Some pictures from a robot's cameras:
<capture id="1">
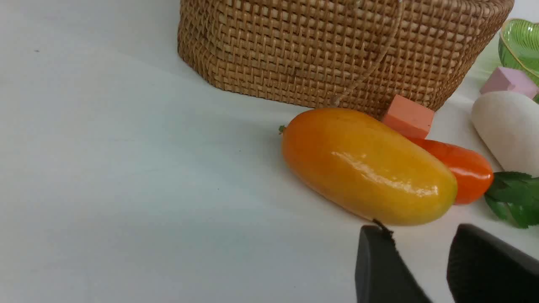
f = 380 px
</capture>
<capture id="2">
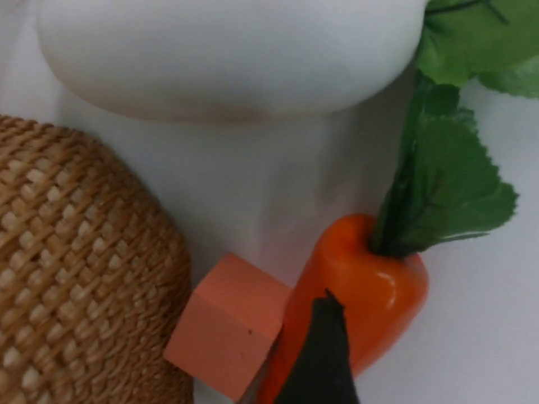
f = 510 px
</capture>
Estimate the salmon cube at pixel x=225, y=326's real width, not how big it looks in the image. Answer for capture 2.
3.2 cm
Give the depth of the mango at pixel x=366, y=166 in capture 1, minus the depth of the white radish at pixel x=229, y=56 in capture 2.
8.7 cm
